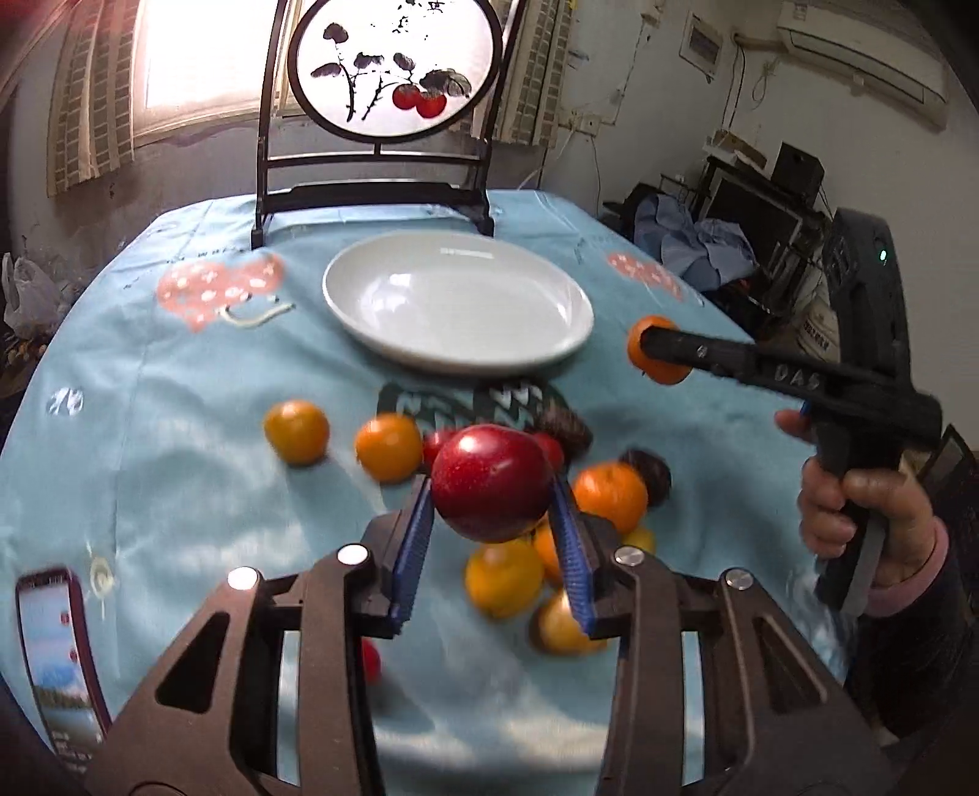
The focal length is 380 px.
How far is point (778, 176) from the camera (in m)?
0.967
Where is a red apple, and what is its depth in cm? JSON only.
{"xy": [493, 490], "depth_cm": 10.2}
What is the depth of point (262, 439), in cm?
20.9
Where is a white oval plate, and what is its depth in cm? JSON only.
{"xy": [459, 300], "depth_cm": 37.0}
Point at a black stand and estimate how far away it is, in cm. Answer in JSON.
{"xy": [380, 123], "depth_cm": 42.5}
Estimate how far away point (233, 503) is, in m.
0.173
